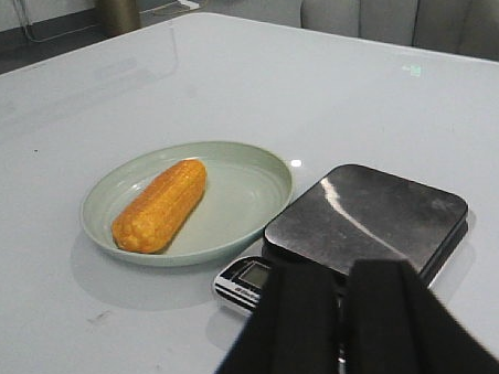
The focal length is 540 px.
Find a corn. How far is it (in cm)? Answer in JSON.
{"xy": [148, 223], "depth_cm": 46.0}
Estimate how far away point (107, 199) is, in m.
0.539
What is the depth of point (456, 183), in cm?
57.4
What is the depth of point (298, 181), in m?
0.583
